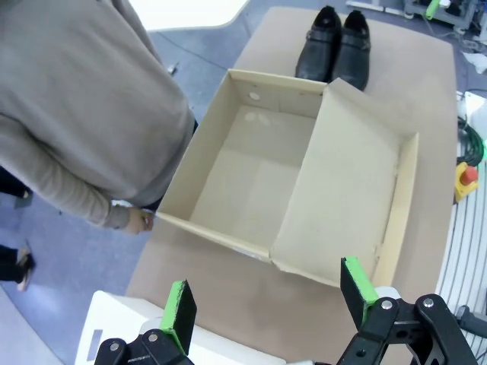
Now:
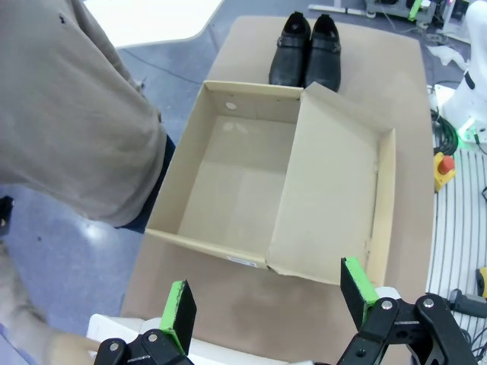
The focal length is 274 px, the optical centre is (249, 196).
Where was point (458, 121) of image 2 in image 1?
[485, 132]
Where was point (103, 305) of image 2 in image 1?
[115, 282]
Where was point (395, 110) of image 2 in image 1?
[421, 114]
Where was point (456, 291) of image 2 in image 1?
[464, 308]
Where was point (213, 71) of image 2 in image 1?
[240, 60]
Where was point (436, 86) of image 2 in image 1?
[466, 93]
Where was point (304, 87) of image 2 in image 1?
[329, 82]
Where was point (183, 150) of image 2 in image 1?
[201, 137]
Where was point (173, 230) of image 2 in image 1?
[184, 216]
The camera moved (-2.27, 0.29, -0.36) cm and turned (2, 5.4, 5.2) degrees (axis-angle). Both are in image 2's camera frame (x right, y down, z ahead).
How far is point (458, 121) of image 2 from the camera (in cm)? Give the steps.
Match in image 1: (485, 132)
Lens distortion: too large to triangulate
Estimated depth ≈ 61.9 cm
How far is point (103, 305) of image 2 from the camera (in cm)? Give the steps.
Match in image 1: (115, 282)
Lens distortion: too large to triangulate
Estimated depth ≈ 140.9 cm
